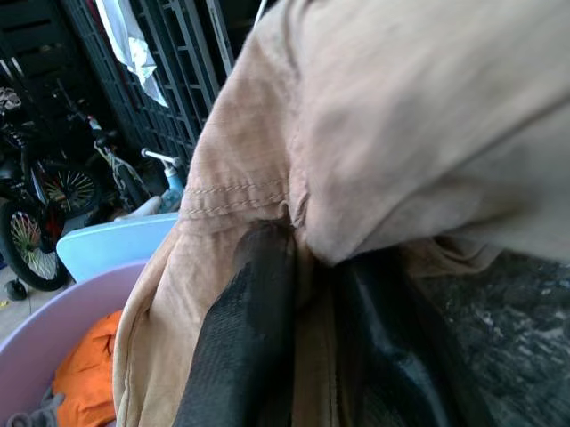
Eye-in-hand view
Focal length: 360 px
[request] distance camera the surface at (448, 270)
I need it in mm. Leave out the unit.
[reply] 77
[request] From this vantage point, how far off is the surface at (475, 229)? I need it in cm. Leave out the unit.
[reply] 6.6
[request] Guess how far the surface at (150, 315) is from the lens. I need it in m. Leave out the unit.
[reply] 0.117
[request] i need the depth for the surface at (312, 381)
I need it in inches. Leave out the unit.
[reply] 3.2
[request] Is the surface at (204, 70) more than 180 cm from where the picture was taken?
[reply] no
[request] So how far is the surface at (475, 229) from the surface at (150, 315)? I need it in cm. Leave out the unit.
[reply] 10.0
